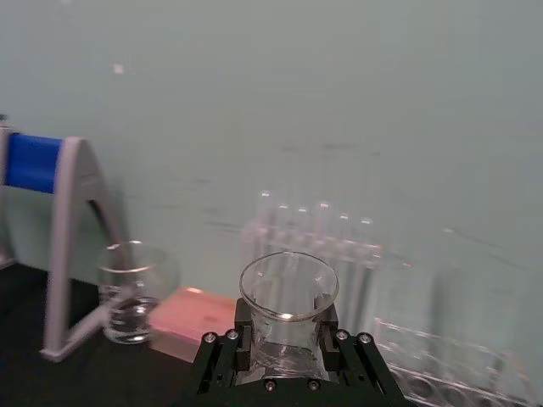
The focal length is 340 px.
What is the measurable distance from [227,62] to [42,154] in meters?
0.259

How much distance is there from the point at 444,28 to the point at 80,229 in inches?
23.12

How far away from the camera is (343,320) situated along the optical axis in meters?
0.446

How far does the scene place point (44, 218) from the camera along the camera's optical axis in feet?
1.926

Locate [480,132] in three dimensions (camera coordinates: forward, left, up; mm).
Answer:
(341, -218, 73)

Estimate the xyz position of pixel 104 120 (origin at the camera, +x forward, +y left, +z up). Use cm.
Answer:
(48.7, 24.2, 12.2)

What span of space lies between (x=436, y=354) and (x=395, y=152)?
240 millimetres

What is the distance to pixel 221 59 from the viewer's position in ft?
1.332

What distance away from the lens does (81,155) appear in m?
0.406

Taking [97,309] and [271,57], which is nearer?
[271,57]

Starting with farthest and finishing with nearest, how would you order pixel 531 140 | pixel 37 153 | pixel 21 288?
pixel 21 288, pixel 37 153, pixel 531 140

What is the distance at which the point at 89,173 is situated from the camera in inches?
16.60

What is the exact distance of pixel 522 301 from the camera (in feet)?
1.234

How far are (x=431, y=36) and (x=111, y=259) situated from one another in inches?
18.88

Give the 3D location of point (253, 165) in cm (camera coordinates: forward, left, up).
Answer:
(43.2, 2.1, 4.9)

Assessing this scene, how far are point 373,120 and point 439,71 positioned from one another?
3.11 inches

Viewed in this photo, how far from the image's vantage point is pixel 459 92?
338 millimetres

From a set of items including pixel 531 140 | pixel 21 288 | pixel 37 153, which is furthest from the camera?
pixel 21 288

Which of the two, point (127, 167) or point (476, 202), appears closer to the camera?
point (476, 202)

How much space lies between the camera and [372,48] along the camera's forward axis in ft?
1.152

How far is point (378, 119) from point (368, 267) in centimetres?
17.1

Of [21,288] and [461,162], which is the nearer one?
[461,162]

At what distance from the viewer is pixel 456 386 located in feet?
1.118
